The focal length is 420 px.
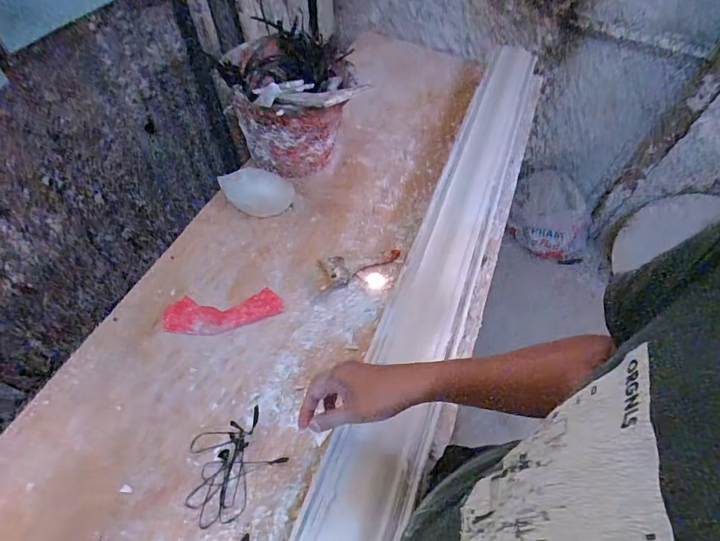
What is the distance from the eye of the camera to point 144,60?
1165 millimetres

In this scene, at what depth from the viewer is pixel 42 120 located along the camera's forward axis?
94.5cm

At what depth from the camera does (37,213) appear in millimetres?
1026

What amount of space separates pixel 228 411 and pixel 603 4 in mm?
1487

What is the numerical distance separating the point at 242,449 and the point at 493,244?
595mm

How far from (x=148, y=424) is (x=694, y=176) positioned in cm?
178.3

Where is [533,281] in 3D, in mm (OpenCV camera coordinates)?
(787, 49, 1886)

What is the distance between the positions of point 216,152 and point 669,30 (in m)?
1.541

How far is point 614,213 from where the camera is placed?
5.761 ft

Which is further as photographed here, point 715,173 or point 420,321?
point 715,173

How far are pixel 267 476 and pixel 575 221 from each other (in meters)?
1.657

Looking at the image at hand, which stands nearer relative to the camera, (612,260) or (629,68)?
(629,68)

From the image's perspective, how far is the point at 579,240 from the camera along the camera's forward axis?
180.9 cm

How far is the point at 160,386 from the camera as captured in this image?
2.149 ft

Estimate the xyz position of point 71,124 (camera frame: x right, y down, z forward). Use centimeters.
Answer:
(-71.5, -36.1, 103.3)

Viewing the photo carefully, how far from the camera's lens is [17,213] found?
3.186 feet

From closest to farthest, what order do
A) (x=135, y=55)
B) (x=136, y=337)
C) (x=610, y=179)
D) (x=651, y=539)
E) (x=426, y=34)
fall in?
(x=651, y=539)
(x=136, y=337)
(x=135, y=55)
(x=426, y=34)
(x=610, y=179)

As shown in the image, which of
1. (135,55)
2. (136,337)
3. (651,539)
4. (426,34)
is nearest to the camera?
(651,539)

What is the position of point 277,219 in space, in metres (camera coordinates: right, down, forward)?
(-0.172, -0.107, 0.869)

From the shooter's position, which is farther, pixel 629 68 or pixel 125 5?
pixel 629 68

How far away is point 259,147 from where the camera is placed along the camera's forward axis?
87.9cm

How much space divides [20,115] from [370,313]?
854 millimetres

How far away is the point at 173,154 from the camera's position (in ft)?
4.655
